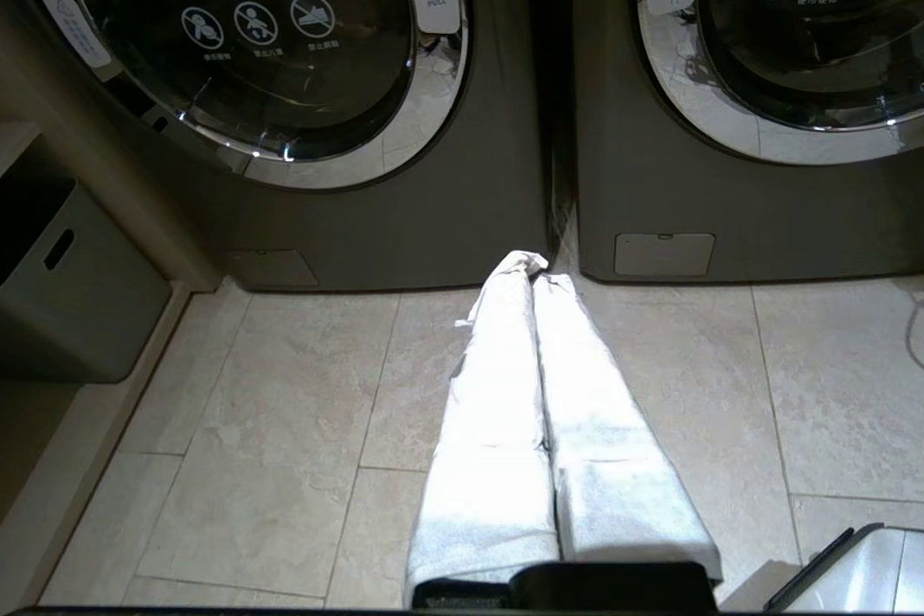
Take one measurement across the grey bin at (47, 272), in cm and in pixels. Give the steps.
Real size ≈ 37.9 cm
Opposite edges: (46, 378), (49, 180)
Size in the image = sqrt((49 - 46)^2 + (378 - 180)^2) = 198 px
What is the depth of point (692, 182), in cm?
85.5
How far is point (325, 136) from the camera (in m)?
0.85
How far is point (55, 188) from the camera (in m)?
0.99
